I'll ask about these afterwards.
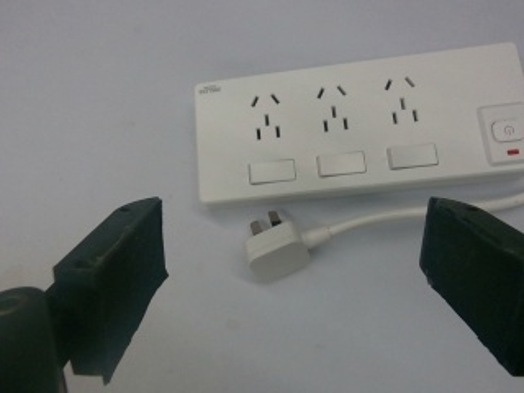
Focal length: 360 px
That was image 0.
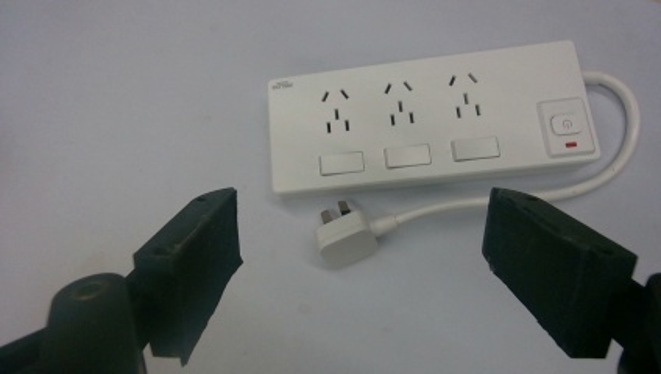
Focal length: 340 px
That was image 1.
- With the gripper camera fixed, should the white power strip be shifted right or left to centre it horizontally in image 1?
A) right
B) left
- B
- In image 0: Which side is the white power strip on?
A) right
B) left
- A
